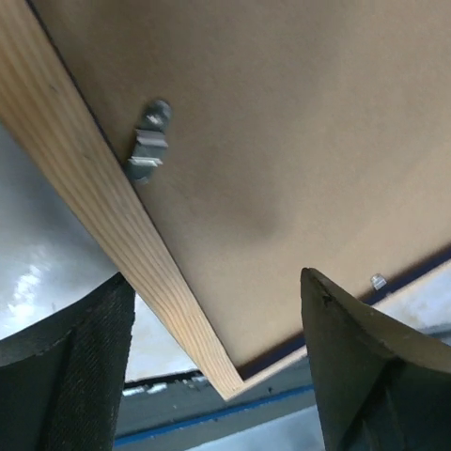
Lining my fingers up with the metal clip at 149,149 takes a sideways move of 18 mm to the left.
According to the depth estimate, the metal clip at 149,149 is 106 mm from the camera.
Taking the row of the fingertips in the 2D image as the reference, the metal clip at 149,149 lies above it.
